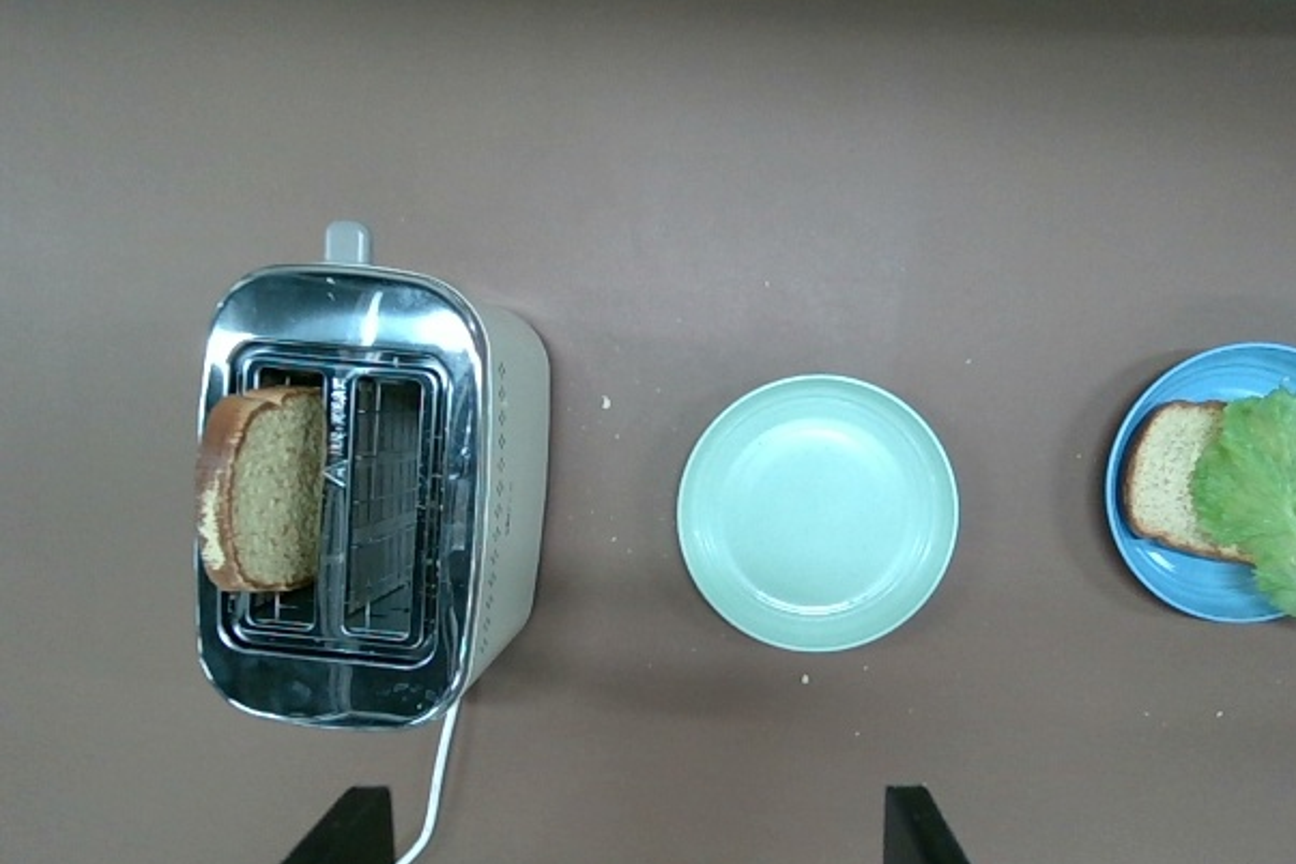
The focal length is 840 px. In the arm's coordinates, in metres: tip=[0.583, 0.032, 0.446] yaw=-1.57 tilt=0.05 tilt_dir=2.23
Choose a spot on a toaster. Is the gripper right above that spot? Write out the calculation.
Toaster: at (366, 501)
Where the gripper would land: (707, 501)
Offset right in the picture: about -0.180 m
Offset up in the picture: about 0.023 m
Picture right, in the arm's axes = (cos(yaw), sin(yaw)) = (cos(-1.57), sin(-1.57)) = (0.001, -1.000)
Picture up, in the arm's axes = (-sin(yaw), cos(yaw)) = (1.000, 0.001)
Move = offset right * picture right + offset up * picture up = -0.180 * (0.001, -1.000) + 0.023 * (1.000, 0.001) = (0.023, 0.180) m
Goal = tip + move = (0.583, 0.032) + (0.023, 0.180) = (0.606, 0.212) m
Length of the move = sqrt(0.023^2 + 0.180^2) = 0.181 m
Lined up (within 0.02 m)? 0.181 >= 0.02, so no
